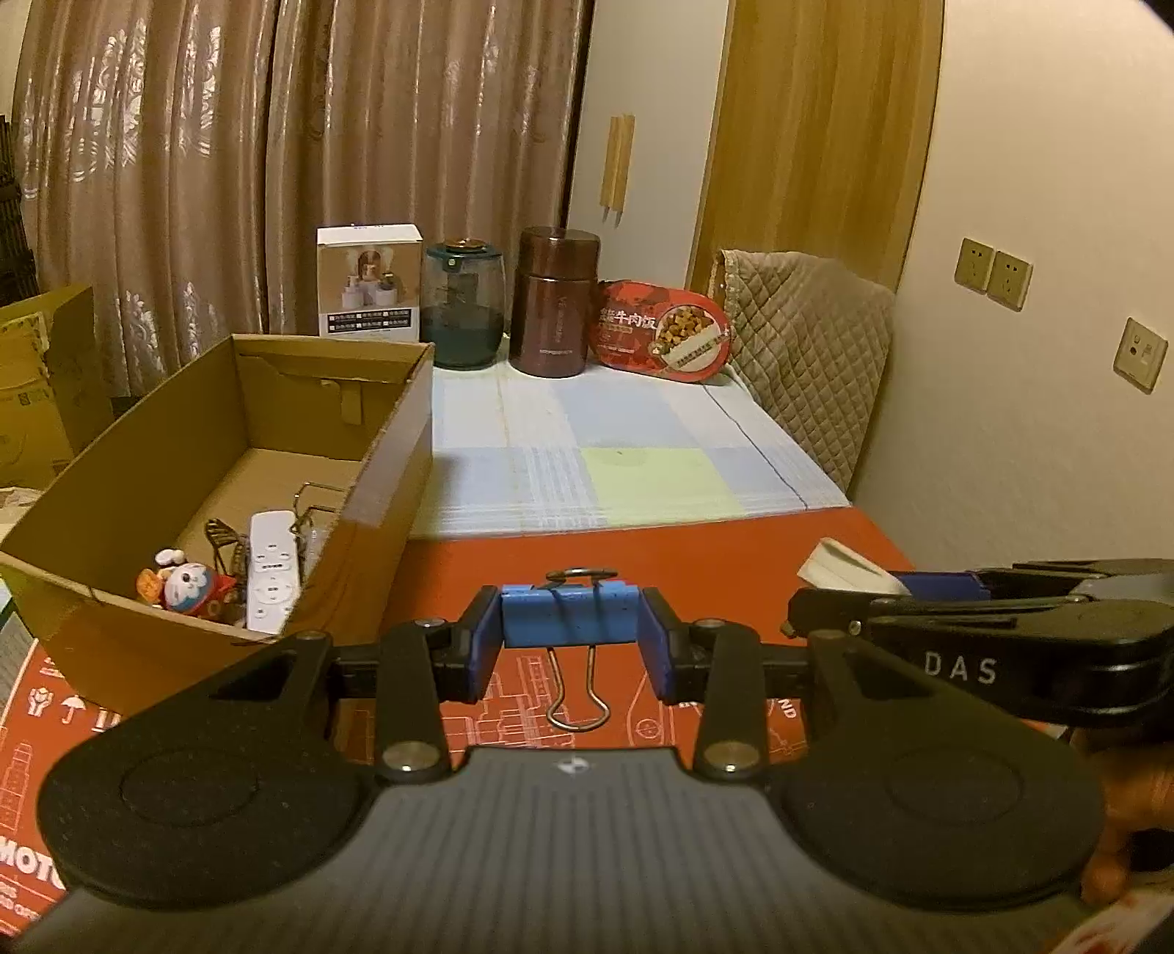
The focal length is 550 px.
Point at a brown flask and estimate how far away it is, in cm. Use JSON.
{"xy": [556, 301], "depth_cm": 69.2}
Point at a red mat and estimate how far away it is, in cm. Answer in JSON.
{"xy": [661, 551], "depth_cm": 46.5}
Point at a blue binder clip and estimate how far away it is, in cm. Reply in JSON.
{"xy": [569, 613], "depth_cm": 14.0}
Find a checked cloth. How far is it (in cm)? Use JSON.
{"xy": [624, 456], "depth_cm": 59.0}
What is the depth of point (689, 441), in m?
0.637
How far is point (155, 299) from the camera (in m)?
1.290
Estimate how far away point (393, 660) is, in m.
0.087
